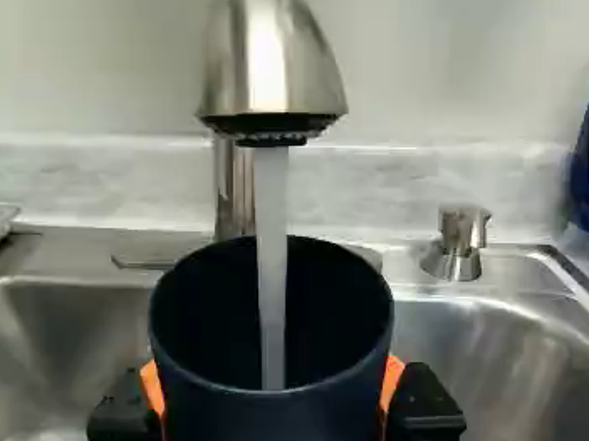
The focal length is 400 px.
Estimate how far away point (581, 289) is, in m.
0.338
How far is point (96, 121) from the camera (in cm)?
43.8
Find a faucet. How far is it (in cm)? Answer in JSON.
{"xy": [450, 260], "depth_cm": 35.6}
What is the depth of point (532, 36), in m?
0.358
